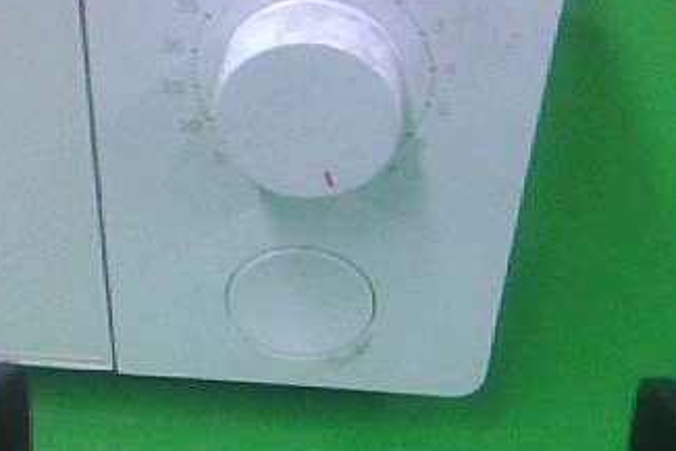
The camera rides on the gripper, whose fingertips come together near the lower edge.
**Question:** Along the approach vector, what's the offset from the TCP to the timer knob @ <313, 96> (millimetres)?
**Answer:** Approx. 84 millimetres.

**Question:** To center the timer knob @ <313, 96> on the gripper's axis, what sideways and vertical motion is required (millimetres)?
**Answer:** Slide 3 millimetres left and 16 millimetres up.

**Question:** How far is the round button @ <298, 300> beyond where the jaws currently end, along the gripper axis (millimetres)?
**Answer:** 115 millimetres along the approach axis.

